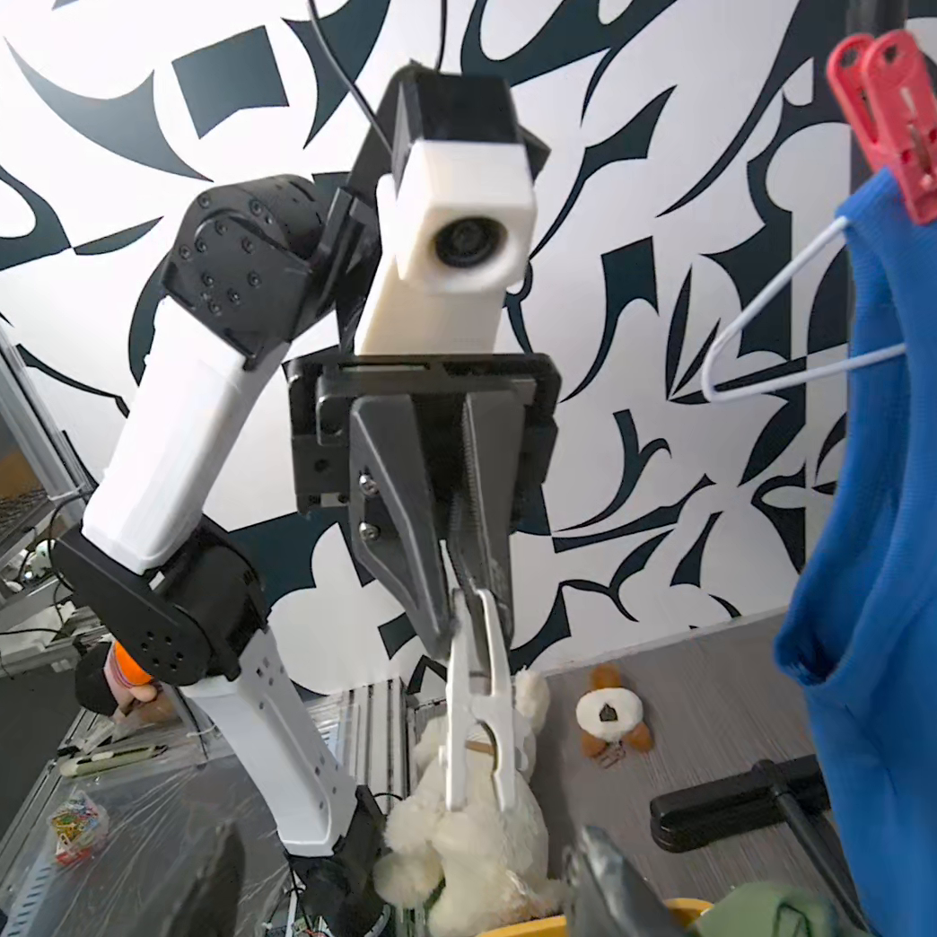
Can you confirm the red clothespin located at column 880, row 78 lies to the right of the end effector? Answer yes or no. yes
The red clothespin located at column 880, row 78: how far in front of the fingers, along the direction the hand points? around 14.8 cm
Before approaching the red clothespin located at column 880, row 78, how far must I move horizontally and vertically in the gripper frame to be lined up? 13.3 cm to the right and 11.4 cm up
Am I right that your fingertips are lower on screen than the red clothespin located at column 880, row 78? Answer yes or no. yes
